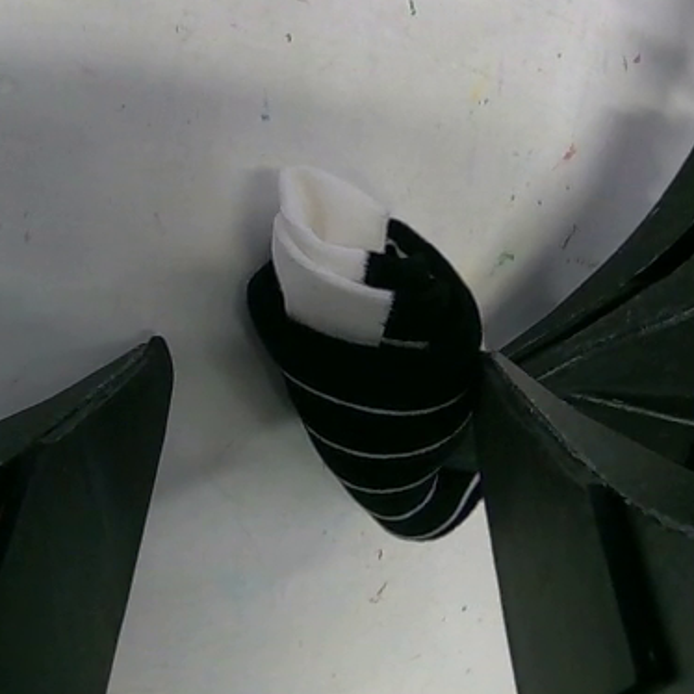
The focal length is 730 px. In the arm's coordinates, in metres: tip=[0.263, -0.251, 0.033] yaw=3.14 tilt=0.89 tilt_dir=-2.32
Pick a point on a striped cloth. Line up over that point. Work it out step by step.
Striped cloth: at (370, 327)
Going straight down, the gripper lands at: (319, 363)
Offset right in the picture ≈ 0.005 m
Offset up in the picture ≈ 0.009 m
Picture right, in the arm's axes = (cos(yaw), sin(yaw)) = (cos(3.14), sin(3.14)) = (-1.000, 0.002)
Picture up, in the arm's axes = (-sin(yaw), cos(yaw)) = (-0.002, -1.000)
Move = offset right × picture right + offset up × picture up = 0.005 × (-1.000, 0.002) + 0.009 × (-0.002, -1.000) = (-0.005, -0.009) m
Target = tip + move = (0.263, -0.251) + (-0.005, -0.009) = (0.258, -0.260) m
Length of the move = √((-0.005)² + (-0.009)²) = 0.010 m
Lined up to begin with (within 0.02 m)? 0.010 < 0.02, so yes
